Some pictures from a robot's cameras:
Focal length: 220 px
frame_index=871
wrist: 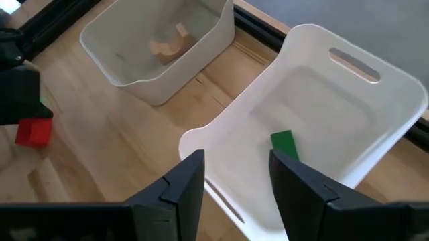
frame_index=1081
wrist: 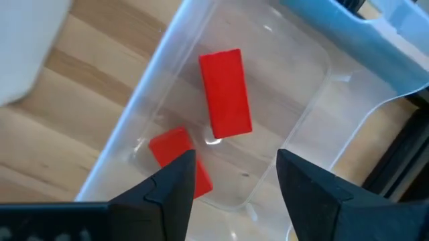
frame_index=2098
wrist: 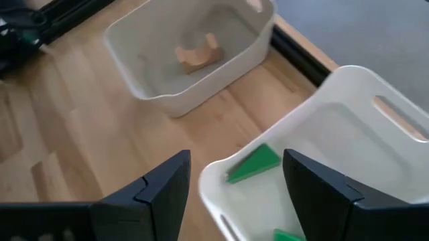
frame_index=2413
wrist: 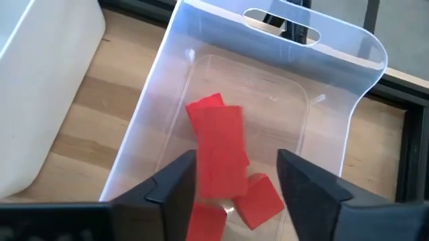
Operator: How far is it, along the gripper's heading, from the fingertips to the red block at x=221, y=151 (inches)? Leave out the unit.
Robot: 0.9
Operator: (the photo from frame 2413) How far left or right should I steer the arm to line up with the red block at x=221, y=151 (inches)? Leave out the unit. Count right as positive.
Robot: -0.4
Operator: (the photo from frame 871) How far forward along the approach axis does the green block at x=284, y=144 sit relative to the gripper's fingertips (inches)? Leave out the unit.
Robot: 5.2
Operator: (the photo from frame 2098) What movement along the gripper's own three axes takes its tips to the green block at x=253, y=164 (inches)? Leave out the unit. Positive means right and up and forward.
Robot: (1.1, -2.9, 4.5)
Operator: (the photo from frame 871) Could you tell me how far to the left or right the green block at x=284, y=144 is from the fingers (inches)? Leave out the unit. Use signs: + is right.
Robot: 2.6
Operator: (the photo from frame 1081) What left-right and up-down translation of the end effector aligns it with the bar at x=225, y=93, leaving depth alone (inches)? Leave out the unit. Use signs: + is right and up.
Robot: (-0.2, 0.8)
